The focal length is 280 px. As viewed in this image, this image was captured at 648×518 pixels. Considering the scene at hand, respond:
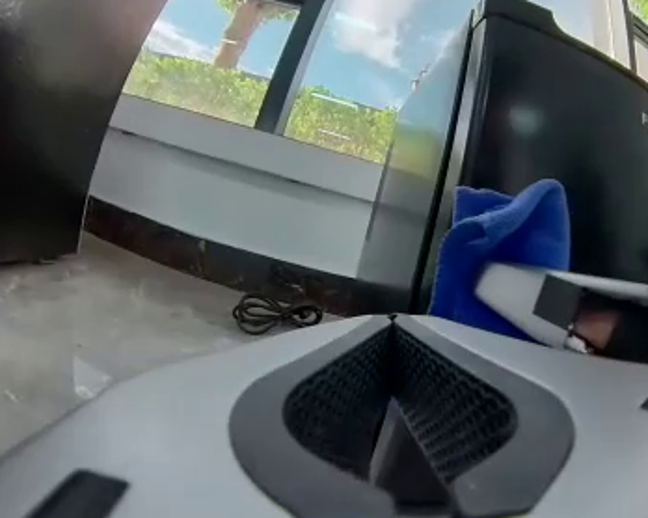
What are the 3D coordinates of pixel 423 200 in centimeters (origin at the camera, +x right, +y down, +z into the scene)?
(8.8, -5.0, 23.4)

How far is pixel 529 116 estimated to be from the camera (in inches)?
6.13

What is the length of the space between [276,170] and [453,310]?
59.2 centimetres

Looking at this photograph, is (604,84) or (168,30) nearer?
(604,84)

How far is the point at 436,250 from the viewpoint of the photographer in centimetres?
20.2

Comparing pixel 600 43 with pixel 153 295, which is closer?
pixel 153 295

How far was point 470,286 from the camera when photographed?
145mm

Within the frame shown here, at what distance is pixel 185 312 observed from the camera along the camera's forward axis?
55.8 centimetres

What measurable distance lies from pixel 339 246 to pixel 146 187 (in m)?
0.530

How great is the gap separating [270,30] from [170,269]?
0.920 m

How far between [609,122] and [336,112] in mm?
922

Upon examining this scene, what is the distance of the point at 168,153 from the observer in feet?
2.210

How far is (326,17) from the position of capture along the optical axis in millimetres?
838

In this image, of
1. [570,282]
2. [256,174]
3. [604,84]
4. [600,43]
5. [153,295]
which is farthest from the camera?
[600,43]

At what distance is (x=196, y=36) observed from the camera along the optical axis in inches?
35.60

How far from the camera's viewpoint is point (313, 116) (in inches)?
37.07

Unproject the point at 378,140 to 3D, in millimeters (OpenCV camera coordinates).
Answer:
(194, -434, 958)

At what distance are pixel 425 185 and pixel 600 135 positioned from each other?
170 millimetres

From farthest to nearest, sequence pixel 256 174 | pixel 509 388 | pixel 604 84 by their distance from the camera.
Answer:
pixel 256 174 > pixel 604 84 > pixel 509 388

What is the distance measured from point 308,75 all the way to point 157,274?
814mm

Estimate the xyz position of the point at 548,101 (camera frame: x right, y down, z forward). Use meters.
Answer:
(0.175, -0.117, 0.151)

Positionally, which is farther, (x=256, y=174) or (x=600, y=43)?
(x=600, y=43)

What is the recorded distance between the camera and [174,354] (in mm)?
426
